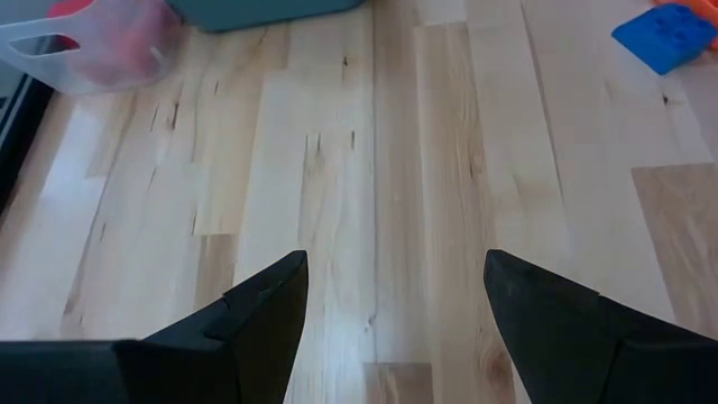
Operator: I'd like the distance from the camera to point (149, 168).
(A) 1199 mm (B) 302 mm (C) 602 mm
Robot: B
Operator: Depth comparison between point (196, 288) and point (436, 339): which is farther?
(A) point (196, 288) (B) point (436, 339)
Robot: A
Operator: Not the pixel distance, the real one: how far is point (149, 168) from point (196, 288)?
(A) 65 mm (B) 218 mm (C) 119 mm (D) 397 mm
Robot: C
